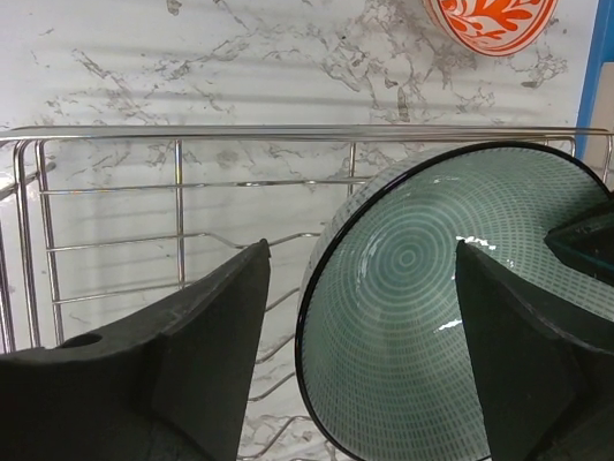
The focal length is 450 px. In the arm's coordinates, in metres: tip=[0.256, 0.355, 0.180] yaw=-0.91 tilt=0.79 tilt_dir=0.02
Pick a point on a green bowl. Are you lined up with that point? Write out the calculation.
Green bowl: pixel (385, 377)
Going straight down, the gripper lands at: (350, 247)
Gap right in the image ≈ 0.009 m
Gap up in the image ≈ -0.052 m
Image right, in the arm's axes = (cos(yaw), sin(yaw)) = (cos(-0.91), sin(-0.91)) = (0.614, -0.790)
Image up, in the arm's axes = (-sin(yaw), cos(yaw)) = (0.790, 0.614)
Move = gap right × image right + gap up × image up = 0.009 × (0.614, -0.790) + (-0.052) × (0.790, 0.614) = (-0.036, -0.039) m
Target = tip + move = (0.256, 0.355) + (-0.036, -0.039) = (0.220, 0.316) m
Distance to move = √((-0.036)² + (-0.039)²) = 0.053 m
Lined up (within 0.02 m)? 0.053 ≥ 0.02, so no
